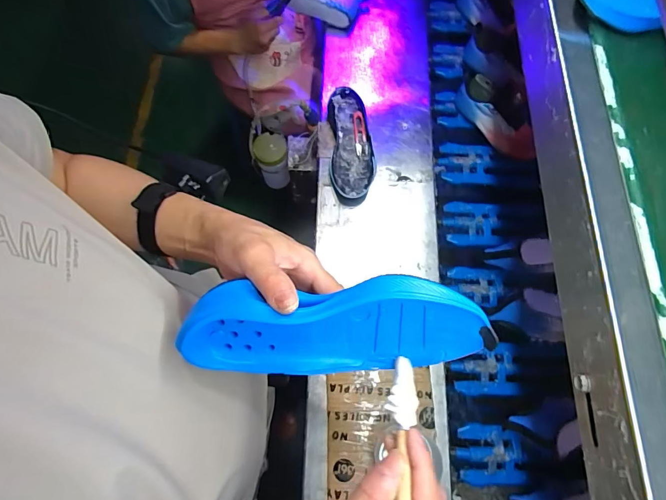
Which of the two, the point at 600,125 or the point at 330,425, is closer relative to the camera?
the point at 600,125

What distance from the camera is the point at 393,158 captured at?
0.82m

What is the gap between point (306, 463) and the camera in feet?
2.14

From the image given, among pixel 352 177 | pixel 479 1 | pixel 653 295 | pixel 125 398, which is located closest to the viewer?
pixel 125 398

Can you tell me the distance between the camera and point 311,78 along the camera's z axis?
1.08 metres

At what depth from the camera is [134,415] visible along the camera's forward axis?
11.05 inches

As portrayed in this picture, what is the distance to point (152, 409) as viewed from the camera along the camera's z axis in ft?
0.97

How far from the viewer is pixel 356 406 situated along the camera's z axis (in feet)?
2.19

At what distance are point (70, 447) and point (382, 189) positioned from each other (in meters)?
0.67

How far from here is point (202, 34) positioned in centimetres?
89.8

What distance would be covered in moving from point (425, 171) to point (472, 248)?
18.5 cm

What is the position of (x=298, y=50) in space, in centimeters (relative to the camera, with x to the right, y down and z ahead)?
(-9.2, -53.5, 103.5)

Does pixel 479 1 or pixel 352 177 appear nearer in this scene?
pixel 352 177

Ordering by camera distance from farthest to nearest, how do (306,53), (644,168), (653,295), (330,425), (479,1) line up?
1. (306,53)
2. (479,1)
3. (330,425)
4. (644,168)
5. (653,295)

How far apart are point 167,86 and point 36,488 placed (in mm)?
1868

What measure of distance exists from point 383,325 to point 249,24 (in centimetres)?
83.5

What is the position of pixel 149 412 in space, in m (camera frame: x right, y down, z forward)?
(-0.134, 0.119, 0.294)

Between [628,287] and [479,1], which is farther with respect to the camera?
[479,1]

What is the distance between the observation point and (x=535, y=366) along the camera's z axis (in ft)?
2.36

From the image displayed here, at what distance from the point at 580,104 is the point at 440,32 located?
0.74 metres

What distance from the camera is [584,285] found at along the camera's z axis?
369 millimetres

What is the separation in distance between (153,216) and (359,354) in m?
0.24

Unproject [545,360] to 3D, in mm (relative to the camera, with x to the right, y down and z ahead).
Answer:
(391, 202, 716)
